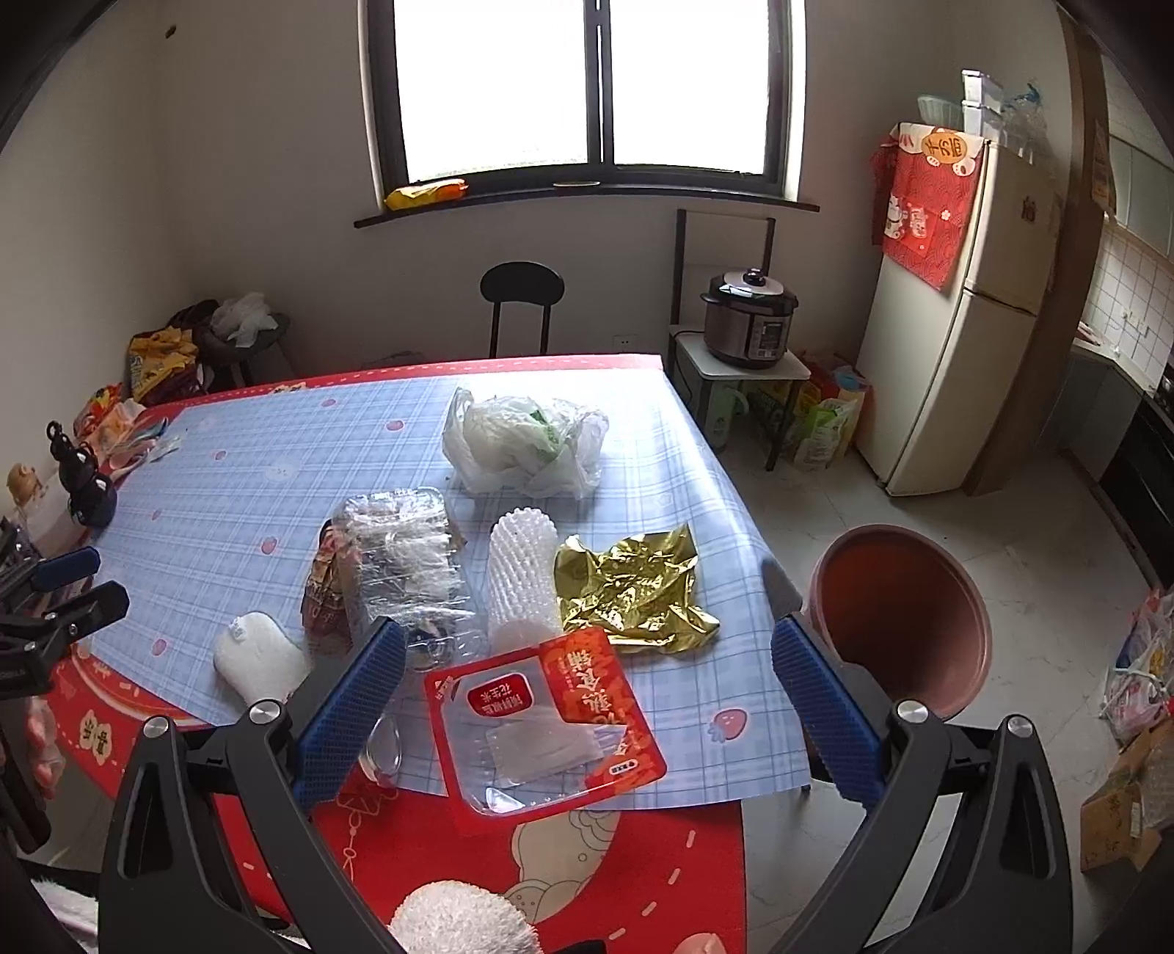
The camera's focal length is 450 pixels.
What's the real length of the white plastic bag near (523, 445), longest dimension?
18 centimetres
closest to cam between the white fridge and the white plastic bag near (523, 445)?
the white plastic bag
Depth estimate for the rice cooker, please.
115 centimetres
